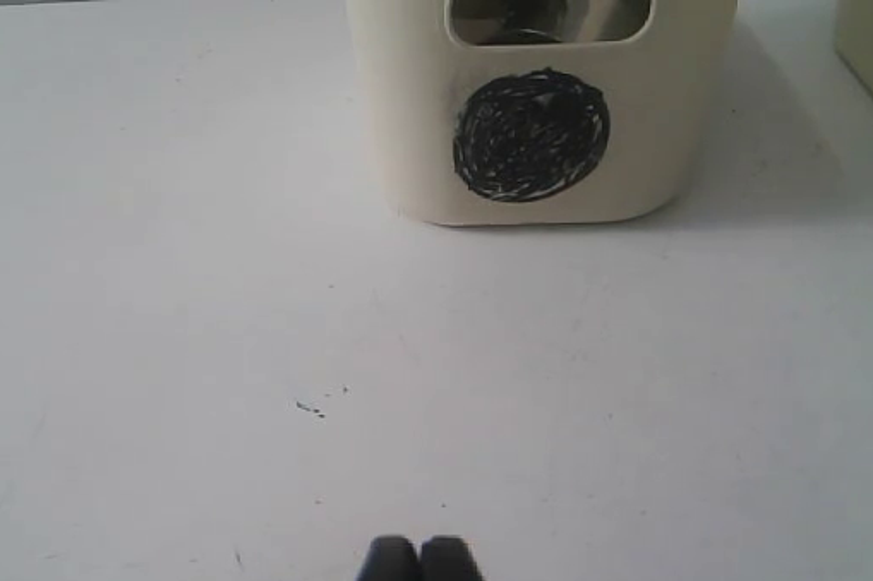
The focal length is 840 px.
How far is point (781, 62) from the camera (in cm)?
52.5
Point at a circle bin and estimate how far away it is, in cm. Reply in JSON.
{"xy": [517, 120], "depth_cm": 35.2}
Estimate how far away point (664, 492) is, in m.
0.283
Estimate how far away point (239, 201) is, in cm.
43.3
